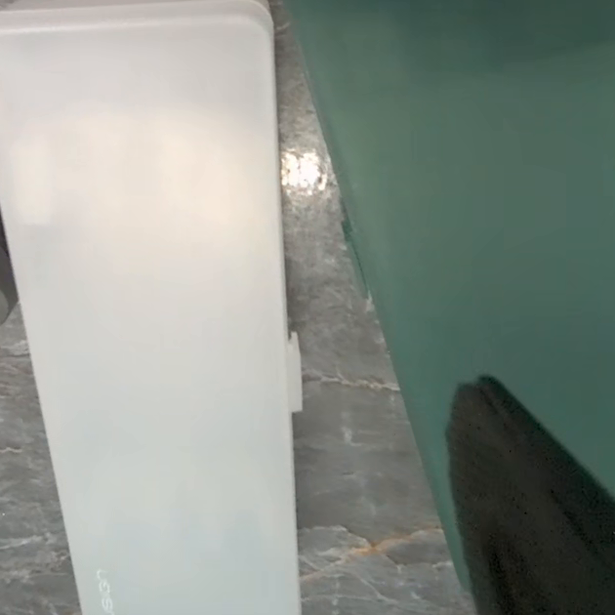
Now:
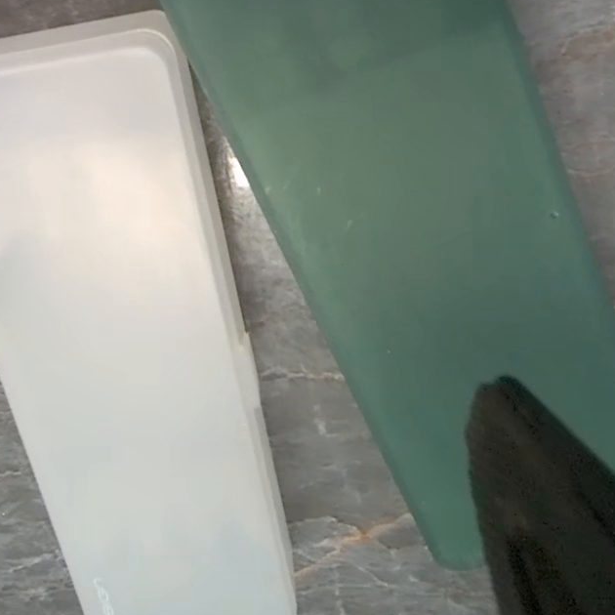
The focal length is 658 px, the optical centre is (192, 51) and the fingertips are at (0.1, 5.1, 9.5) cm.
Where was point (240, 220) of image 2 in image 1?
[298, 213]
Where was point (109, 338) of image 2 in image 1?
[156, 322]
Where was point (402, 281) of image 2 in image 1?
[480, 296]
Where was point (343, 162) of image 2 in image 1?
[439, 165]
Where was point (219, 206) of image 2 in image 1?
[281, 196]
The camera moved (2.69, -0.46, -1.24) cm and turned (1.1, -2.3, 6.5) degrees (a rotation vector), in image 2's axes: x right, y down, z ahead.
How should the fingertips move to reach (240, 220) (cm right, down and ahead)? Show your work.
Same point in image 1: (298, 213)
Lens distortion: small
Corrected for the turn = (298, 213) rotated by (-1.1, 2.3, -6.5) degrees = (344, 213)
Parallax in x = 344 - 240 = 104 px
Pixels from centre = 344 - 192 = 152 px
Depth = (focal length * move right - pixels from centre * move ahead) / parallax = (658 * 2.69 - 152 * (-1.24)) / 104 = (1770.02 - (-188.48)) / 104 = 1958.5 / 104 = 18.8 cm
Right of the camera: about 1.4 cm
Down from the camera: about 4.5 cm
From the fingertips = (right, down, depth) - fingertips = (1.4, 4.5, 18.8) - (0.1, 5.1, 9.5) = (1.3, -0.6, 9.3) cm
Between the fingers? no
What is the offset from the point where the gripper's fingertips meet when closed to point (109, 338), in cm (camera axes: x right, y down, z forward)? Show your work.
Same point in image 1: (156, 322)
Lens distortion: small
Corrected for the turn = (156, 322) rotated by (-1.1, 2.3, -6.5) degrees = (214, 338)
Parallax in x = 214 - 109 = 105 px
Pixels from centre = 214 - 192 = 22 px
Depth = (focal length * move right - pixels from centre * move ahead) / parallax = (658 * 2.69 - 22 * (-1.24)) / 105 = (1770.02 - (-27.28)) / 105 = 1797.3 / 105 = 17.1 cm
Right of the camera: about -2.2 cm
Down from the camera: about 7.0 cm
From the fingertips = (right, down, depth) - fingertips = (-2.2, 7.0, 17.1) - (0.1, 5.1, 9.5) = (-2.3, 1.9, 7.6) cm
Between the fingers? no
